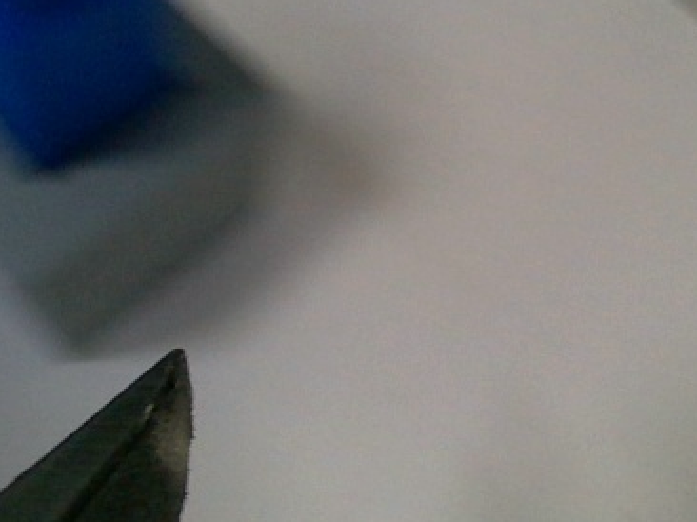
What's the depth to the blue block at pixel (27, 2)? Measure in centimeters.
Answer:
About 16.3 cm.
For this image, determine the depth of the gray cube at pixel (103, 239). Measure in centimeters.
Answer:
About 20.9 cm.
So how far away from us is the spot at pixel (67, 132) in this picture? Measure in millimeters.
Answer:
About 204 mm.
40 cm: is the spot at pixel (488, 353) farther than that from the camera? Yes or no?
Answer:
No.
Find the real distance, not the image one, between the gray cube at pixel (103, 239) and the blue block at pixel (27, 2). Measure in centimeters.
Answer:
About 6.8 cm.
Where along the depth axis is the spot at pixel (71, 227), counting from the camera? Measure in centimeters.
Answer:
About 20.6 cm.
